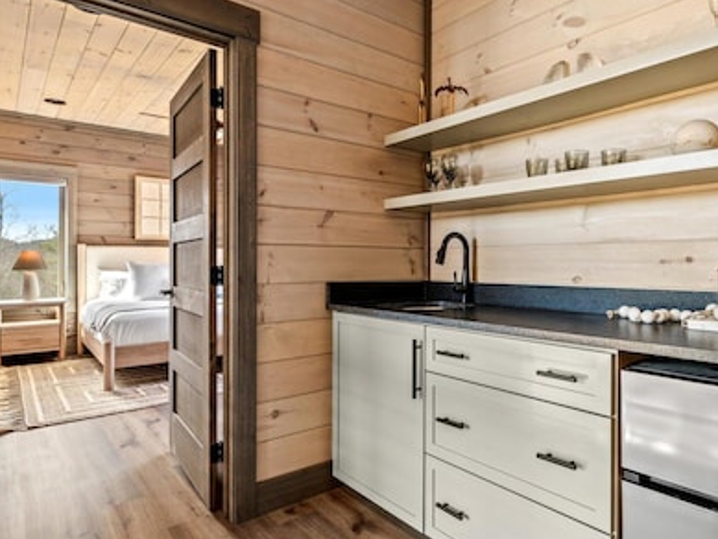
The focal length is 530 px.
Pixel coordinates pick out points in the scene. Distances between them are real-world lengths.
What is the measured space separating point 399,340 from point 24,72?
14.0 feet

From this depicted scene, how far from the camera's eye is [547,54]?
2.21m

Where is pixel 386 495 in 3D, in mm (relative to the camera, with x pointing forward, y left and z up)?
(2181, -126, -924)

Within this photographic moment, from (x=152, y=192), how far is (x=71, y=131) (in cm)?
102

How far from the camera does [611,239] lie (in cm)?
196

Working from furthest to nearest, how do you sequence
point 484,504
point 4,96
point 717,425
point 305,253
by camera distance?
point 4,96 > point 305,253 > point 484,504 > point 717,425

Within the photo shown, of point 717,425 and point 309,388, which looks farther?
point 309,388

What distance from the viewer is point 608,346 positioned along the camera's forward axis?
4.36 ft

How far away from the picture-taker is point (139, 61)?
4.27 meters

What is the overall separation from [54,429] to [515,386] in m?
3.28

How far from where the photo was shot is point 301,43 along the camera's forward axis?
2464 millimetres

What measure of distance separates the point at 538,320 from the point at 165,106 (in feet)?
15.8

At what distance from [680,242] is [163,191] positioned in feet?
20.4

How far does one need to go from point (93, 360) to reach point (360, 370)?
459cm

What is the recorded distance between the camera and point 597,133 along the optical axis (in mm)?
2017

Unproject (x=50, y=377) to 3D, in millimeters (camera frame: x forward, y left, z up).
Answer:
(5225, 2742, -975)

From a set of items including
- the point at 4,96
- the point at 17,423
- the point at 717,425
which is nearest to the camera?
the point at 717,425

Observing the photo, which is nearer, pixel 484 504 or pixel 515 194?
pixel 484 504

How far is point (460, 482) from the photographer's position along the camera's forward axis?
182 centimetres

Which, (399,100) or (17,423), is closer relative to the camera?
(399,100)

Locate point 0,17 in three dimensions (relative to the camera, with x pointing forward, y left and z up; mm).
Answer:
(3619, 2208, 1584)

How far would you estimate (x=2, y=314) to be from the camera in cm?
590

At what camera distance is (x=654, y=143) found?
71.6 inches
